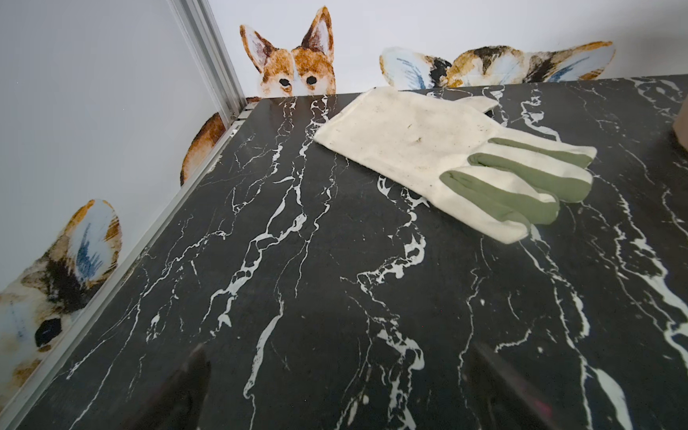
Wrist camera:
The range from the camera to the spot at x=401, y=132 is 12.0 in.
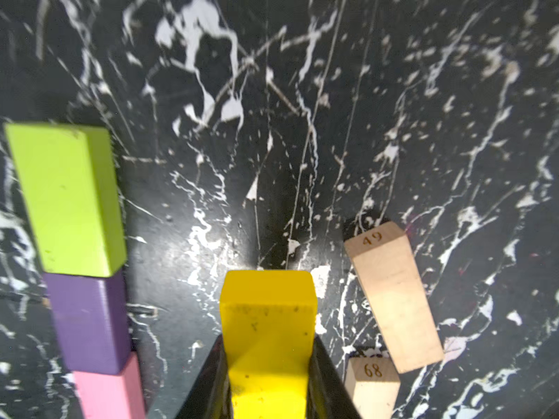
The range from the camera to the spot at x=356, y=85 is 3.7 in.
